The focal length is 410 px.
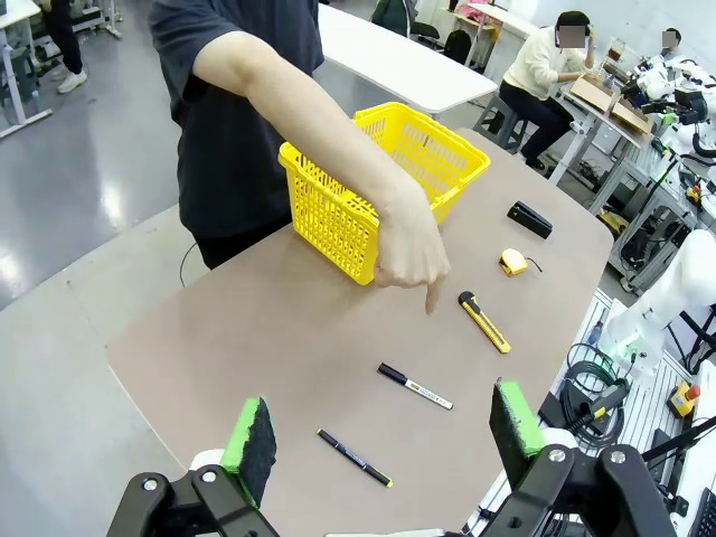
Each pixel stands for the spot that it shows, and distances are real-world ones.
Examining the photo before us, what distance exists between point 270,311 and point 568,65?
2.685 m

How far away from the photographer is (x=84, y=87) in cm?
254.8

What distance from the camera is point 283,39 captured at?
0.638 meters

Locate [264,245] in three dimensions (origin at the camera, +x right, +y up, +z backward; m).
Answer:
(-0.173, 0.050, -0.755)

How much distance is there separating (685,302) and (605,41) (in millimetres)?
4113

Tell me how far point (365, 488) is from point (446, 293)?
0.402 m

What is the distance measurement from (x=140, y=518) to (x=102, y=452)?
1.519 meters

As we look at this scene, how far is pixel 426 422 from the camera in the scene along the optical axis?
0.605 meters

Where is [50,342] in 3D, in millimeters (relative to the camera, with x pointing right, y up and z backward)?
(-1290, -300, -1352)

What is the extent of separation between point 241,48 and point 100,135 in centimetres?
241.9

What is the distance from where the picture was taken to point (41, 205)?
69.68 inches

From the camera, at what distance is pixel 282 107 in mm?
452

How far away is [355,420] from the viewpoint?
1.925 feet

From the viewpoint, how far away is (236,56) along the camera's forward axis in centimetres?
45.9

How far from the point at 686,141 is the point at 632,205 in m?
0.658

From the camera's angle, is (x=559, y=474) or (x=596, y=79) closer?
(x=559, y=474)

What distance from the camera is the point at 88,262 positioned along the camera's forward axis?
5.357 ft

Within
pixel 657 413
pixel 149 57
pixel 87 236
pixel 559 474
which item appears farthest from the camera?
pixel 149 57

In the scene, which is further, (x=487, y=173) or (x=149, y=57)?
(x=149, y=57)

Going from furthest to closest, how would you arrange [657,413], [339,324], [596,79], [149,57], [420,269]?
[149,57] > [596,79] > [657,413] > [339,324] > [420,269]

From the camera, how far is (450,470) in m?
0.561

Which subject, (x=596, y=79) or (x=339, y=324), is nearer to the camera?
(x=339, y=324)

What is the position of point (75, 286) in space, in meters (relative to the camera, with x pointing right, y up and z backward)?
(-1.278, -0.068, -1.539)
